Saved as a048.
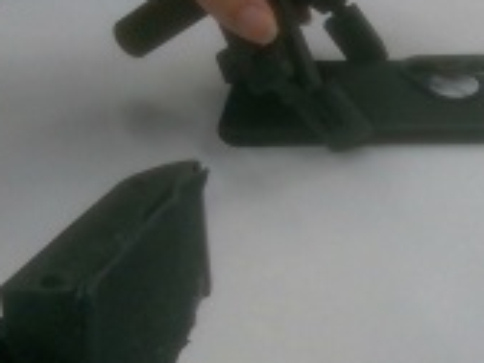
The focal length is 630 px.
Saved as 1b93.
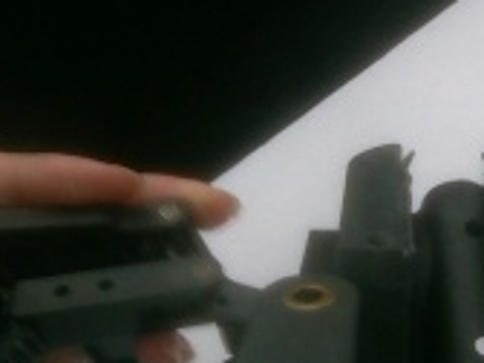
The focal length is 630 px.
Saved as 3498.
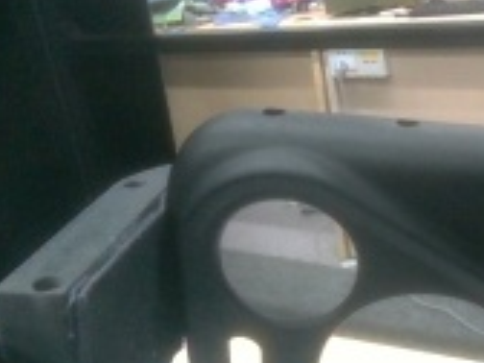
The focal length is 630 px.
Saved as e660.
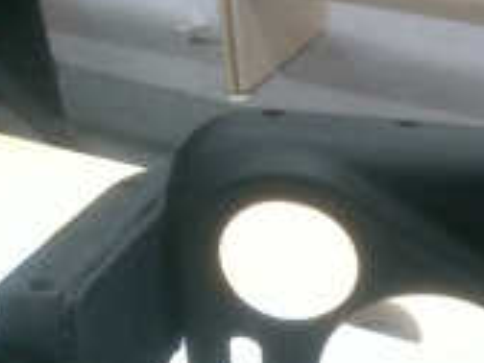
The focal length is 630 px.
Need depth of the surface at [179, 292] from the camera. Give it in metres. Looks like 0.093 meters.
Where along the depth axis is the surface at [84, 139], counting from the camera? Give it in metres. Roughly 1.749 meters.
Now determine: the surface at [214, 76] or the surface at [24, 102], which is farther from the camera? The more distant is the surface at [214, 76].
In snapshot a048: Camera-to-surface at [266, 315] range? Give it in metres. Around 0.259 meters.
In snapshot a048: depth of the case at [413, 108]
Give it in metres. Maybe 0.337 meters.
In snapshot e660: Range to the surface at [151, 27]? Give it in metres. Roughly 2.332 meters from the viewpoint.
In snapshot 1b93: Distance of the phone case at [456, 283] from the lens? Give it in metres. The camera is 0.082 meters from the phone case at [456, 283].
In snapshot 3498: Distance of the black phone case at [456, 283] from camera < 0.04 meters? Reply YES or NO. NO
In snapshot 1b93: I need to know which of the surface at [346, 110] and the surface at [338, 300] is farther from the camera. It would be the surface at [346, 110].
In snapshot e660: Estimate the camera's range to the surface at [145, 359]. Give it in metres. It's roughly 0.087 meters from the lens.
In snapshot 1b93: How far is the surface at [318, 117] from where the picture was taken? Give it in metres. It's roughly 0.498 meters from the lens.
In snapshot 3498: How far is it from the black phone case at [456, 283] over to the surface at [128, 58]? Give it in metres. Around 1.481 meters, point to point.
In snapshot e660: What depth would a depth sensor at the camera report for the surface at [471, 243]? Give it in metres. It's about 0.076 meters away.
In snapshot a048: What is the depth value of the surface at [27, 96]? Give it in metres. Roughly 0.419 meters from the viewpoint.
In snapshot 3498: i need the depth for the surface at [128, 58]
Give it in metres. Close to 1.503 meters.
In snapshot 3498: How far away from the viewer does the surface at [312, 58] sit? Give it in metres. It's about 1.745 meters away.
